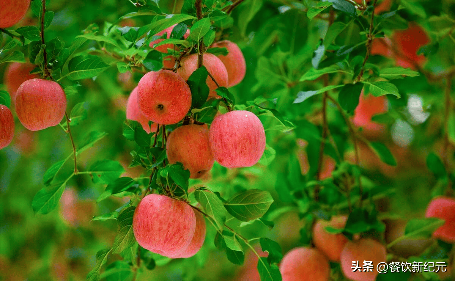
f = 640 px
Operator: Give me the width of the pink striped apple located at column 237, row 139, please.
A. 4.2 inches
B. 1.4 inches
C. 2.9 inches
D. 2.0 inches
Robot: C
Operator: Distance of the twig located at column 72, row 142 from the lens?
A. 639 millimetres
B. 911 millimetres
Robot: B
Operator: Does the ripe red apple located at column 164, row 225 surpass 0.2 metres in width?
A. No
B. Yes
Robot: A
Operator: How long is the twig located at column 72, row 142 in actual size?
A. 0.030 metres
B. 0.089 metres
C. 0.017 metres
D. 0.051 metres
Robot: B
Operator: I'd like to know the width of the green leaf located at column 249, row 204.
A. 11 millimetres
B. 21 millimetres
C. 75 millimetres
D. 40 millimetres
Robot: D
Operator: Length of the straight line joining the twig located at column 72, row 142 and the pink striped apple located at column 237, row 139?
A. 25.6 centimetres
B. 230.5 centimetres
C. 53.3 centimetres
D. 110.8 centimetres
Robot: A
